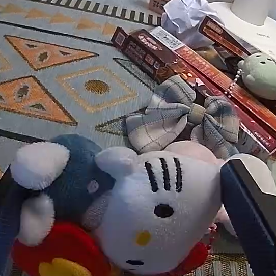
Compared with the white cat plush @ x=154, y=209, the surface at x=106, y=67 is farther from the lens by 157 mm.
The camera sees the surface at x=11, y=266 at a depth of 132 mm.
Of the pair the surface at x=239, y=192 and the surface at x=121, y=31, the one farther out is the surface at x=121, y=31.
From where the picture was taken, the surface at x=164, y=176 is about 107 mm away.
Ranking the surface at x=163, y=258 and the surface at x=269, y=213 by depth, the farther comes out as the surface at x=163, y=258.
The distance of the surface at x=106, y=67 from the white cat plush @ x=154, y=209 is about 180 mm.
